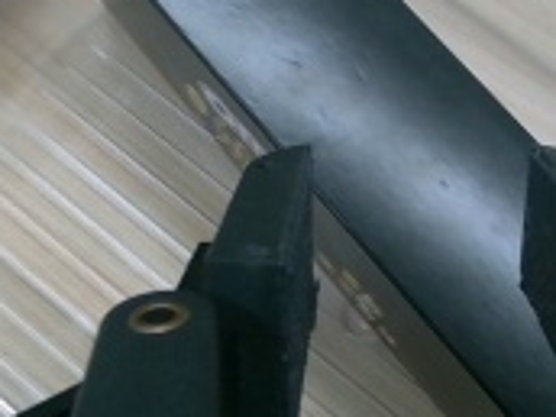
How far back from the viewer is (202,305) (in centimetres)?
7.3

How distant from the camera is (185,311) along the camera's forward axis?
72mm

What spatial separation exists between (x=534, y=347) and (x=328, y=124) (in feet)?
0.215

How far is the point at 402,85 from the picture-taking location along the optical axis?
0.524ft

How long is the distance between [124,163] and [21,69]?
0.044m

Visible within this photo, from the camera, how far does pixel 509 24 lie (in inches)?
9.09

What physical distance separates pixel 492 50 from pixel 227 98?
0.355 feet

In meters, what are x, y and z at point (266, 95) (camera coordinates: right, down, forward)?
(-0.002, -0.026, 0.159)

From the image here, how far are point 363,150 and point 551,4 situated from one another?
124 mm

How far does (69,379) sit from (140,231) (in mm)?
43

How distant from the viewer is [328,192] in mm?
154

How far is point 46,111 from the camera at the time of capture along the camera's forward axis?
0.218m

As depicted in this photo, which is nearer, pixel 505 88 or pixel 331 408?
pixel 331 408

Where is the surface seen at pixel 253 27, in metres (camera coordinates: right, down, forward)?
(-0.005, -0.042, 0.163)

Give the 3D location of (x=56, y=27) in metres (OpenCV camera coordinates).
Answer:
(-0.068, -0.057, 0.226)

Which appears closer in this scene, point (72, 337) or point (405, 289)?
point (405, 289)

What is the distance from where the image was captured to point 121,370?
0.212 feet

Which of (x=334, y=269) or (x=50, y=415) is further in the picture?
(x=334, y=269)

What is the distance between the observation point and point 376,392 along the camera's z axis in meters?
0.197

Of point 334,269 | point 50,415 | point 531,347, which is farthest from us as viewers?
point 334,269

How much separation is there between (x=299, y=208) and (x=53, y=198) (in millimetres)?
142

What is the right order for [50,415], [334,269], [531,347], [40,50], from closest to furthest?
[50,415]
[531,347]
[334,269]
[40,50]

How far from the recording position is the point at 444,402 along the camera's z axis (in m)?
0.183
